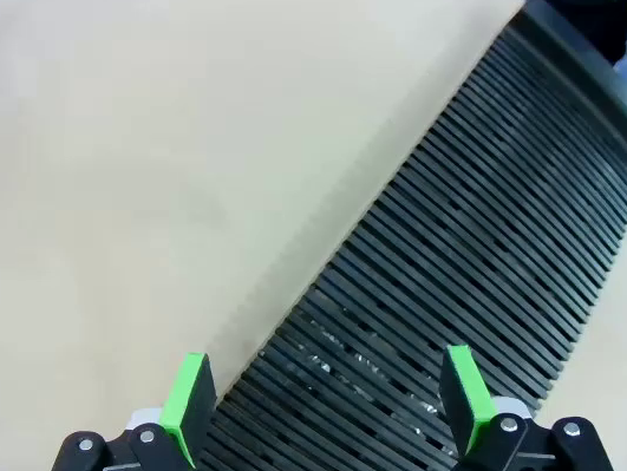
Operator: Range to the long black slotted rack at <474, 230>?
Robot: 9.8 in
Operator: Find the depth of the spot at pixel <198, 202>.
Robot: 9.9 in
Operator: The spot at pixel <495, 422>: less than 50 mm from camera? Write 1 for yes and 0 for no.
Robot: 0
